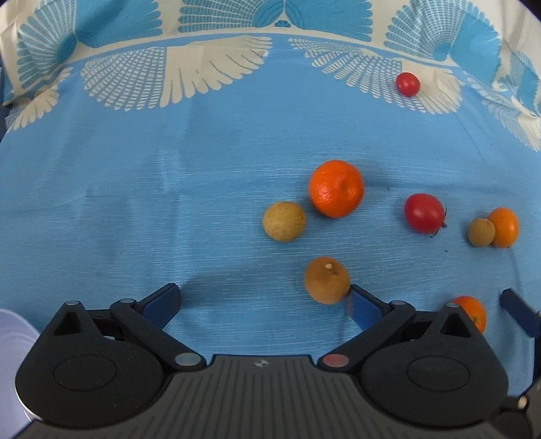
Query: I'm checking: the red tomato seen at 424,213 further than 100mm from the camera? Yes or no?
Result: yes
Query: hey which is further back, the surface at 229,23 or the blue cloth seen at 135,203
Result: the surface at 229,23
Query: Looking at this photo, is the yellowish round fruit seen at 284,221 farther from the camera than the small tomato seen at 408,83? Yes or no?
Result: no
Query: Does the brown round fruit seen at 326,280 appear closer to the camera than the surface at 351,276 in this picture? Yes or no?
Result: yes
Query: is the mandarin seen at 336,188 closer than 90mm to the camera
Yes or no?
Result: no
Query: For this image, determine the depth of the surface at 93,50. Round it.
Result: 23cm
